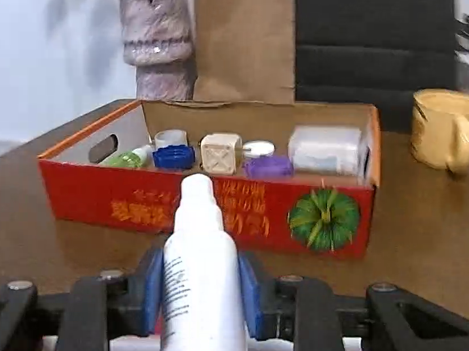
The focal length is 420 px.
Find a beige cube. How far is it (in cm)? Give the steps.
Location: (220, 154)
Opposite edges: (200, 154), (240, 154)
Span in pixels = 240 − 200 = 40 px
Actual span ≈ 4.9 cm
Distance = focal length × actual span ÷ span in pixels = 420 × 4.9 ÷ 40 = 51.5 cm
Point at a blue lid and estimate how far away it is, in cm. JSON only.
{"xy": [173, 155], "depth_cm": 53.5}
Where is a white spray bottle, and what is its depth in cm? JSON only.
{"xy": [201, 272], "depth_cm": 12.4}
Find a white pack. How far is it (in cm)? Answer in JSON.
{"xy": [324, 148], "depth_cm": 47.6}
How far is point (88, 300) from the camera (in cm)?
8.3
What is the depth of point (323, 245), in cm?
33.4
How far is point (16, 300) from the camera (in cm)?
8.2
